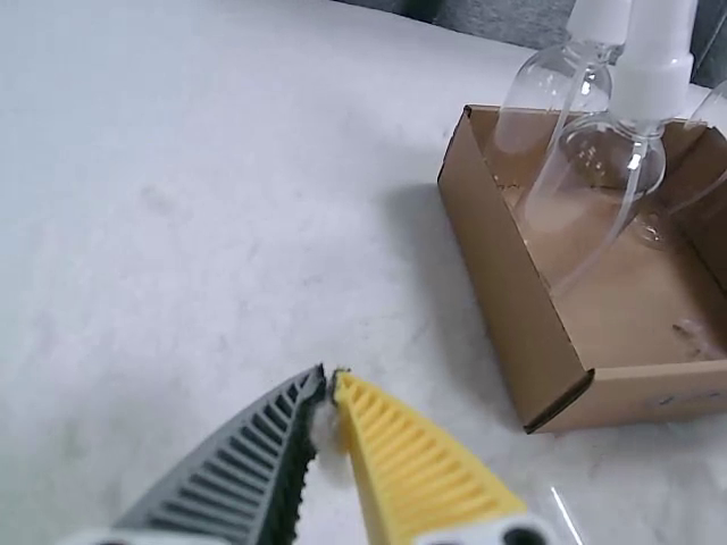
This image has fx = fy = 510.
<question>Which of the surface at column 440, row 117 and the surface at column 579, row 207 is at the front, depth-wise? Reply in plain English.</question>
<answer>Should be the surface at column 579, row 207.</answer>
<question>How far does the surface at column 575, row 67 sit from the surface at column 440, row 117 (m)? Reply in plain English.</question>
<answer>Roughly 0.142 metres.</answer>
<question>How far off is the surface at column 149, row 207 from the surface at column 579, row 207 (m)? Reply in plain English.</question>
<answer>I get 0.200 metres.</answer>
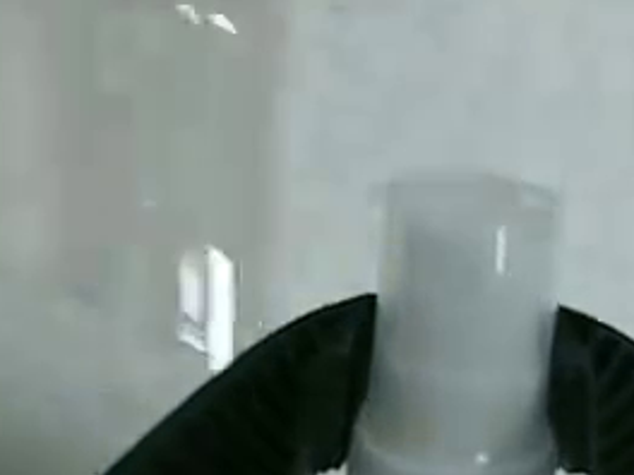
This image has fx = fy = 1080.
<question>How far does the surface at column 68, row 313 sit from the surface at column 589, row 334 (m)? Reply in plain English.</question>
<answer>Roughly 0.166 metres.</answer>
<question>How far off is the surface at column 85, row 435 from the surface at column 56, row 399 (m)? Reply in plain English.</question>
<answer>I get 0.011 metres.</answer>
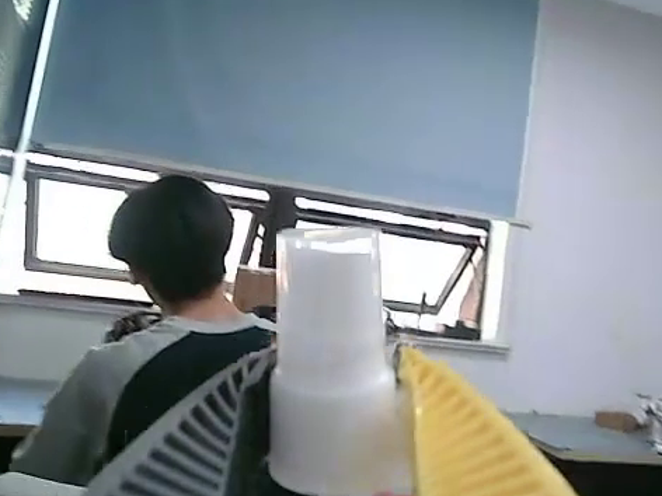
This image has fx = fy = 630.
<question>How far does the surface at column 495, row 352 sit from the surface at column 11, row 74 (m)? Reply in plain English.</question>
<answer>Roughly 1.782 metres.</answer>
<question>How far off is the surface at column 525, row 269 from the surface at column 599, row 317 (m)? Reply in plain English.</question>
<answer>I get 0.376 metres.</answer>
